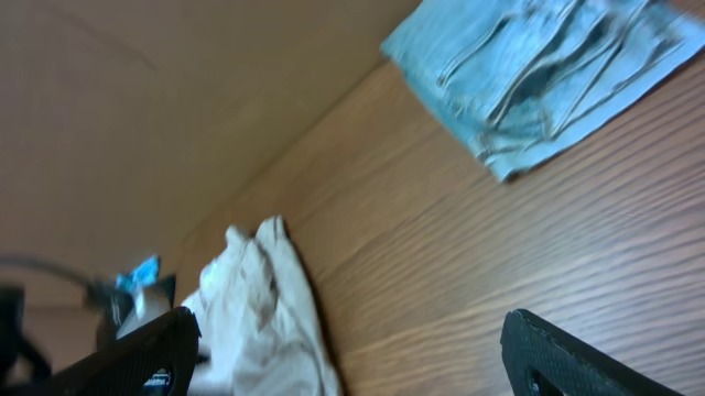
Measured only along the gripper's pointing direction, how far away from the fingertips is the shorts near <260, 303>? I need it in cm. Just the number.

32.3

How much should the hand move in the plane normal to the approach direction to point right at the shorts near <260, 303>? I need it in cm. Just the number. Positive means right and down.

-12.8, 27.5

